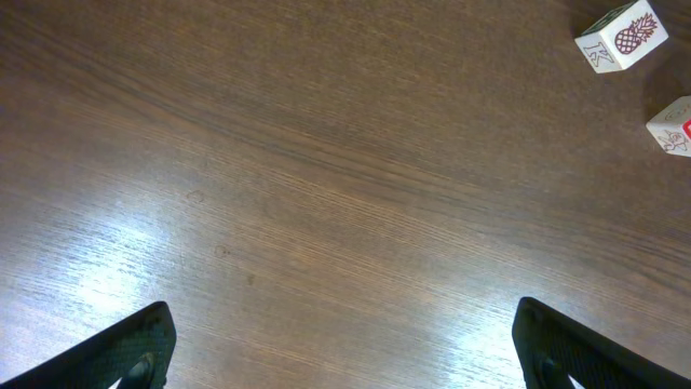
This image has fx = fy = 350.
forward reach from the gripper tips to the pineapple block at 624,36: 166 mm
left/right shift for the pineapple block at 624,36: right by 173 mm
